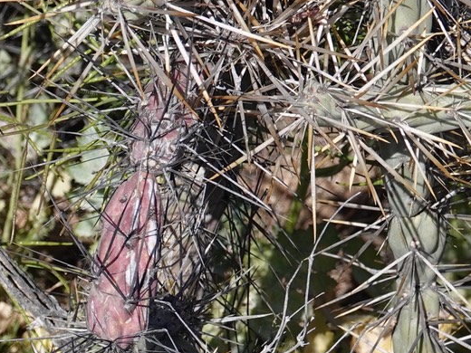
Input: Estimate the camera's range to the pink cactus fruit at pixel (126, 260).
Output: 45.6 cm
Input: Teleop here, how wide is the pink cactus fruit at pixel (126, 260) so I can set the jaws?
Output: 2.0 cm
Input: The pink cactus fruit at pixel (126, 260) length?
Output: 5.8 cm
